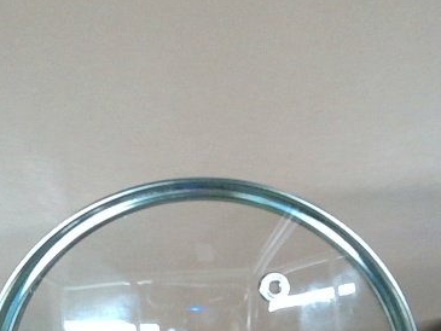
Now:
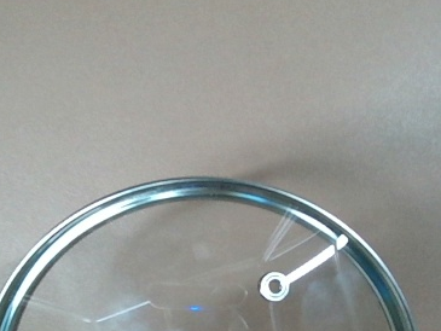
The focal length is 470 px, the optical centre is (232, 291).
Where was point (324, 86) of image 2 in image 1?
[116, 169]
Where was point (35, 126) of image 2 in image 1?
out of view
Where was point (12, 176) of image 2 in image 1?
out of view
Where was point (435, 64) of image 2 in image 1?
[193, 172]
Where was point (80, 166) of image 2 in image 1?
out of view
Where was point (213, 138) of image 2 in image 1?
[36, 186]
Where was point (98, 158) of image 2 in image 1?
out of view
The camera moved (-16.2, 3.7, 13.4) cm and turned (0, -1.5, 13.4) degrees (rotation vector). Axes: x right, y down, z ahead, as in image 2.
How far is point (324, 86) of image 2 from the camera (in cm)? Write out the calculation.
Match in image 1: (116, 169)
Lens distortion: small
Without the rotation = (116, 169) rotated by (0, 1.5, -13.4) degrees = (104, 198)
Disparity in x = 104 - 324 = -220 px
Pixels from centre = 104 - 232 = -128 px
Depth = (focal length * move right - pixels from centre * move ahead) / disparity = (470 * (-16.2) - (-128) * 13.4) / (-220) = (-7614 - (-1715.2)) / (-220) = -5898.8 / (-220) = 26.8 cm
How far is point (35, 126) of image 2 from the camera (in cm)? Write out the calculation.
Match in image 1: out of view, so can't triangulate
Estimated depth: about 26.3 cm
